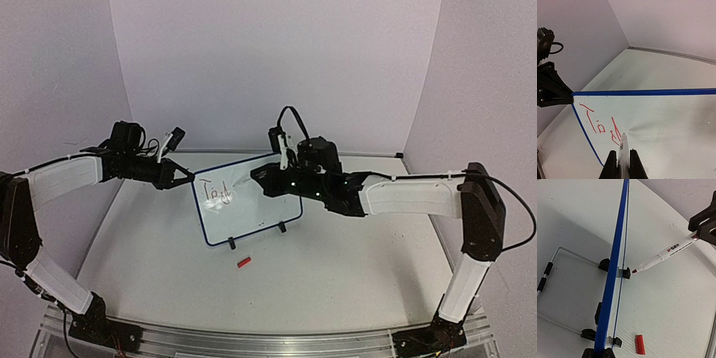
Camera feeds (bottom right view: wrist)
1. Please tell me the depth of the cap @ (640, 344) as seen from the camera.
13 in
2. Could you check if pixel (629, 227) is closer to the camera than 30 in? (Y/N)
Y
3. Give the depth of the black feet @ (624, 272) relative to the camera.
16 in
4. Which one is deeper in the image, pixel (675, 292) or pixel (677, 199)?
Pixel (677, 199)
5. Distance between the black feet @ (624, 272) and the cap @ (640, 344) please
6 in
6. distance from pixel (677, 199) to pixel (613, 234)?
18 in
